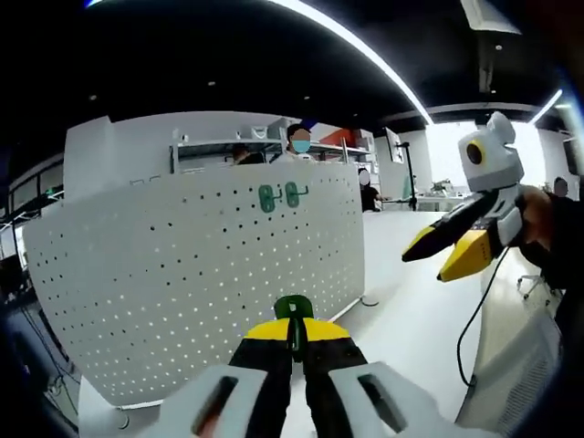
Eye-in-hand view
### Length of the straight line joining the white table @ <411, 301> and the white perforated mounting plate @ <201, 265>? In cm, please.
Roughly 51.1 centimeters in a straight line.

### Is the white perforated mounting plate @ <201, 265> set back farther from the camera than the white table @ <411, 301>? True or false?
False.

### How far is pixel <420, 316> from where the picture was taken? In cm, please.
I'd say 36.3 centimeters.

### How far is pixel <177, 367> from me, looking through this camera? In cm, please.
Depth: 21.4 centimeters.

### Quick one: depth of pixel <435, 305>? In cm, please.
About 37.7 centimeters from the camera.

